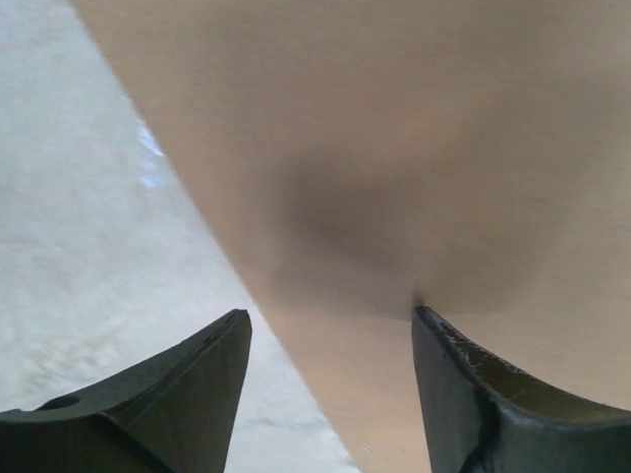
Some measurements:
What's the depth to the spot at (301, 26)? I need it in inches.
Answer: About 5.0 in
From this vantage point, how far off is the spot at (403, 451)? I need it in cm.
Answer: About 23.1 cm
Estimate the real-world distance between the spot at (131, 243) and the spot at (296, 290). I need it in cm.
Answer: About 6.5 cm
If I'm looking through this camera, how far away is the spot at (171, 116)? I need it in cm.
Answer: About 14.4 cm
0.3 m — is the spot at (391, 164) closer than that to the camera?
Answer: Yes
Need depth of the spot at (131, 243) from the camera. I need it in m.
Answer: About 0.171 m
